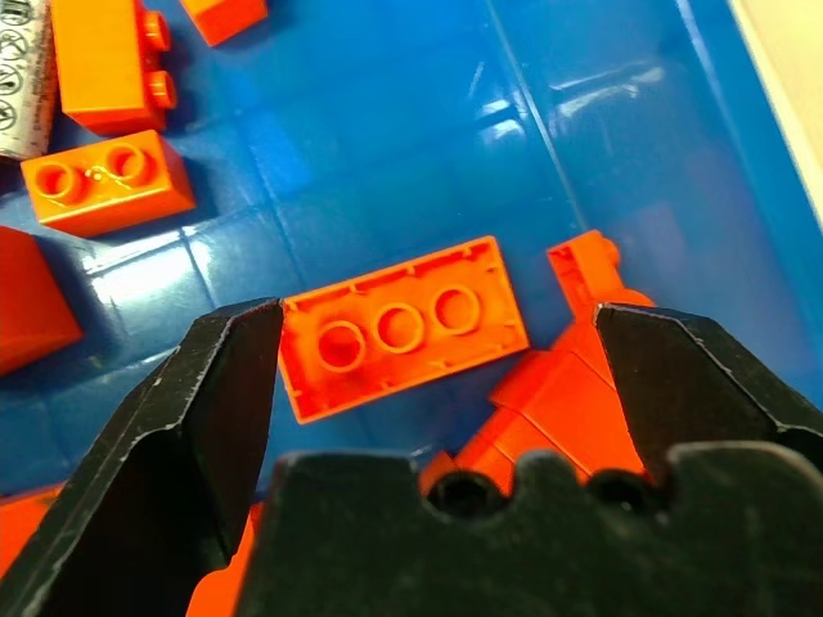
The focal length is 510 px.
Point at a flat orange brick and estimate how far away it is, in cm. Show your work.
Location: (405, 329)
Opposite edges: (377, 271), (415, 386)
Apparent size = √((415 - 377)² + (386 - 271)²) = 121 px
Actual size ≈ 3.0 cm
Distance = focal length · actual size / apparent size = 510 · 3.0 / 121 = 12.6 cm
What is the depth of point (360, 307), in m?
0.129
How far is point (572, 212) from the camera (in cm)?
14.5
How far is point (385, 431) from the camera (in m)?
0.131
